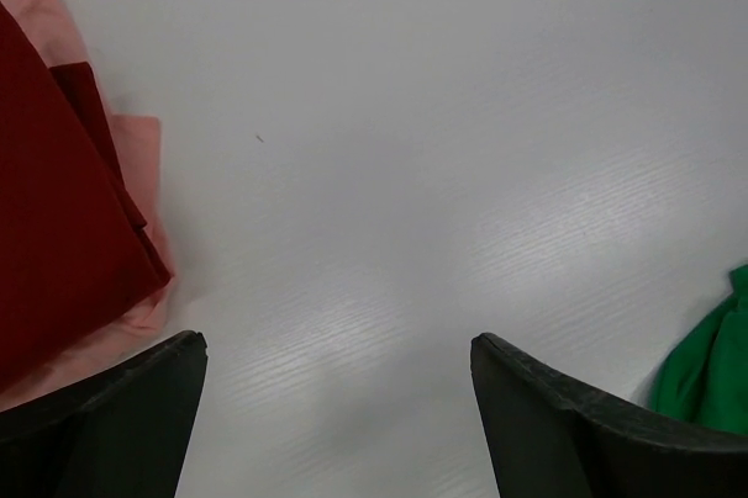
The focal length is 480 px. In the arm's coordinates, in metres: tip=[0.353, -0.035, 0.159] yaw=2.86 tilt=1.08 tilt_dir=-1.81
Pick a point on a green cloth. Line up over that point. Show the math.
Green cloth: pixel (702, 377)
Spot straight below the gripper: (366, 357)
Offset right in the image ≈ 0.195 m
Offset up in the image ≈ -0.014 m
Image right, in the arm's axes = (cos(yaw), sin(yaw)) = (cos(2.86), sin(2.86)) = (-0.961, 0.278)
Image up, in the arm's axes = (-sin(yaw), cos(yaw)) = (-0.278, -0.961)
Move = offset right × image right + offset up × image up = 0.195 × (-0.961, 0.278) + (-0.014) × (-0.278, -0.961) = (-0.184, 0.068) m
Goal = tip + move = (0.353, -0.035) + (-0.184, 0.068) = (0.169, 0.033) m
Distance to move = √((-0.184)² + 0.068²) = 0.196 m
Lined up before the move (within 0.02 m)? 0.196 ≥ 0.02, so no
